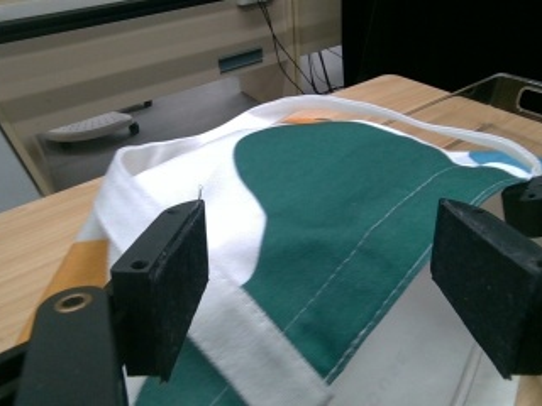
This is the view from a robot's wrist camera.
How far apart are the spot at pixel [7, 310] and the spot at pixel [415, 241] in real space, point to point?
14.8 inches
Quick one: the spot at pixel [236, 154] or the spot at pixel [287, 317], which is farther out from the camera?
the spot at pixel [236, 154]
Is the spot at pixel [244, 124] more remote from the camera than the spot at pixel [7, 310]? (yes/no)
no
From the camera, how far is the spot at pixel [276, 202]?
6.8 inches
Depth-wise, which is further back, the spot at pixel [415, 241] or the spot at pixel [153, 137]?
the spot at pixel [153, 137]
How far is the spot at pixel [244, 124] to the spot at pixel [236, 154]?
4.0 inches
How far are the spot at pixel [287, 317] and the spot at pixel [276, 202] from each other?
2.3 inches
